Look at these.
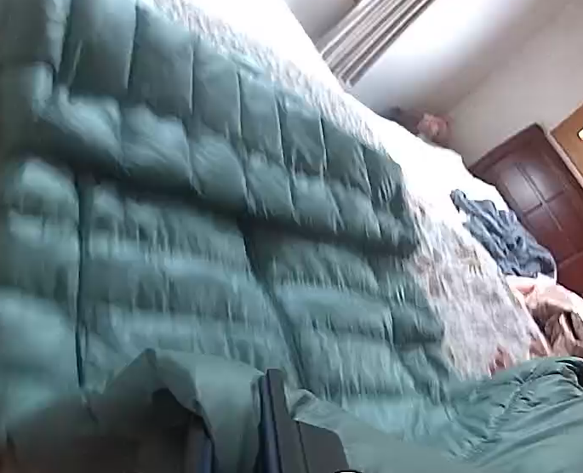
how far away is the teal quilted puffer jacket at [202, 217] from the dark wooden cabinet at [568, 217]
They're about 9.0 ft apart.
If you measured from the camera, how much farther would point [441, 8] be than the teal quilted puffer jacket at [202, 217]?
Roughly 7.2 ft farther from the camera.
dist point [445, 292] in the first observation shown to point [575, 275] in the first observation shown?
They're about 7.4 ft apart.
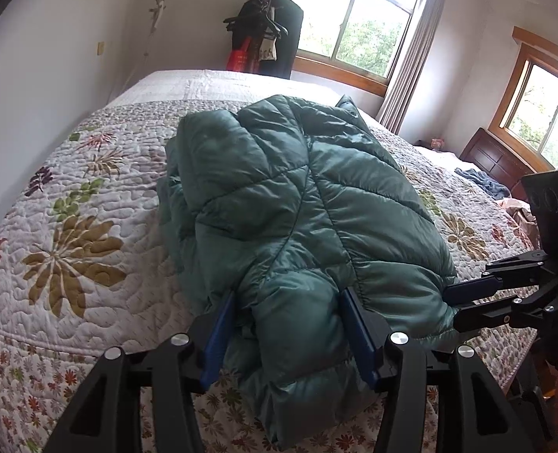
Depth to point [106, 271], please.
Around 0.6 ft.
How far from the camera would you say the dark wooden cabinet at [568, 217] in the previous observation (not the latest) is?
About 8.5 ft.
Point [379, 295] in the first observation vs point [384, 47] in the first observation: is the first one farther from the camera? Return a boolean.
False
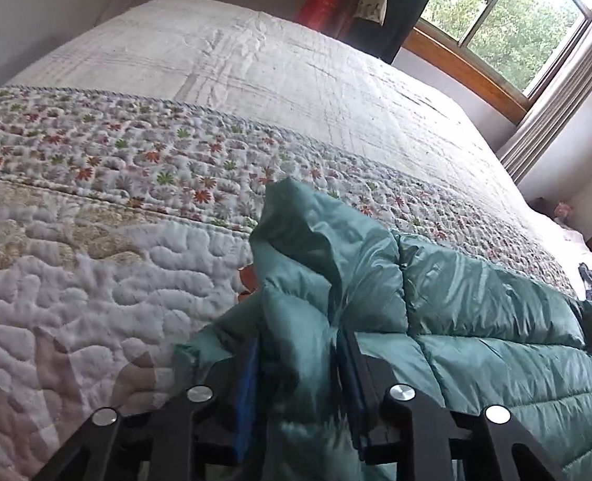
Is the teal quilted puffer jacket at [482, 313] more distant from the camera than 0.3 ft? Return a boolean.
True
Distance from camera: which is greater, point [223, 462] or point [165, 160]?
Point [165, 160] is the farther one.
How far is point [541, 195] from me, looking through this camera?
The depth is 6.9 ft.
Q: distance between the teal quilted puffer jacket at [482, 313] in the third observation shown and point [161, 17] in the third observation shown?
Approximately 2.4 ft.
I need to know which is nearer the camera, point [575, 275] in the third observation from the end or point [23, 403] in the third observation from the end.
Point [23, 403] in the third observation from the end is closer to the camera.
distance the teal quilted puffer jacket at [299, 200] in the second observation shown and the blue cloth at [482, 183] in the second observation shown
Just about 7.6 ft.
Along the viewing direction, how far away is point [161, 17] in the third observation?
I'd say 1.7 ft.
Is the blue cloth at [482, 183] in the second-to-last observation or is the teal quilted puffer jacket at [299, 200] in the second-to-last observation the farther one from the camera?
Probably the blue cloth.
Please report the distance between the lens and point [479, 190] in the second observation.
About 1.9 ft.
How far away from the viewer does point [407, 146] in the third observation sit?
Looks like 1.6 ft.
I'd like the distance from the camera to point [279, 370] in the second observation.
I'd estimate 0.3 ft.
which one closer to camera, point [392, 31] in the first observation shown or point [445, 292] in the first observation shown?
Point [445, 292] in the first observation shown sits closer.
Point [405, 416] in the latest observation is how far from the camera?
0.2 ft.
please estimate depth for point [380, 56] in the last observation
The camera is 4.2 ft from point [380, 56] in the last observation.
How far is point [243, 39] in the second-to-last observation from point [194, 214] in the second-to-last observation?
Close to 6.0 ft.
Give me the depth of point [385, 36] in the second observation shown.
It's about 5.5 ft away.
